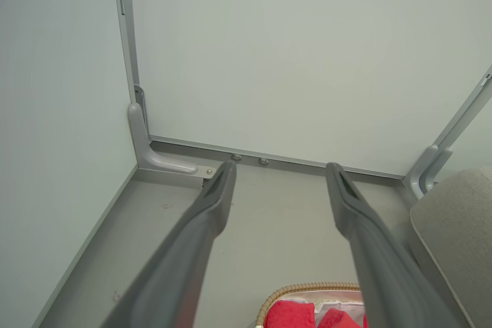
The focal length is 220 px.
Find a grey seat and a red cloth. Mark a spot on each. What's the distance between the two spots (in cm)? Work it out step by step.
Grey seat: pixel (487, 240), depth ~ 42.3 cm
Red cloth: pixel (291, 315), depth ~ 34.2 cm
Difference in the image plane ~ 40.9 cm
Depth difference = 42.3 - 34.2 = 8.1 cm
Total distance = sqrt(difference in the image plane**2 + depth difference**2) = sqrt(40.9**2 + 8.1**2) = 41.7 cm
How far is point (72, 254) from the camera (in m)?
0.37
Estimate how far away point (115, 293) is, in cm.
42.7
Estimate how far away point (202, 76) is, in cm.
58.7
